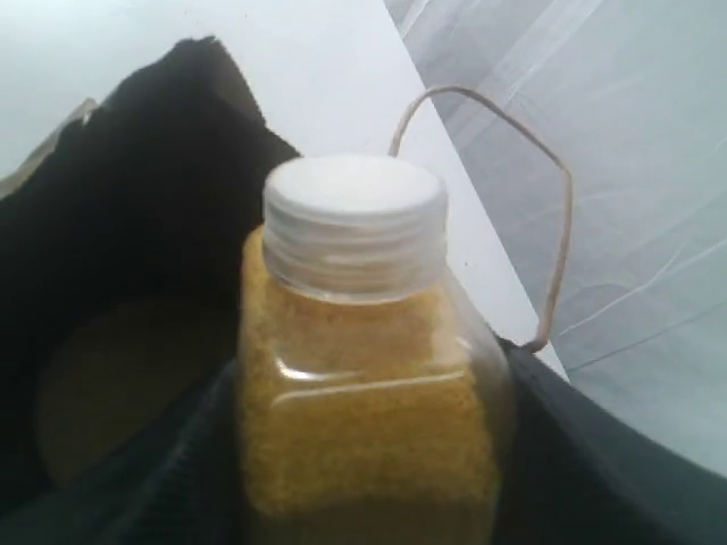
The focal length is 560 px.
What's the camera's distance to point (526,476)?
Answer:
0.103 m
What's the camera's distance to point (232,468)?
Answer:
0.105 m
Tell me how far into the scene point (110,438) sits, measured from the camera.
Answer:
0.200 m
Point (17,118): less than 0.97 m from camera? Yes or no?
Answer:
yes
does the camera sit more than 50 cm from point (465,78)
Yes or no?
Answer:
yes
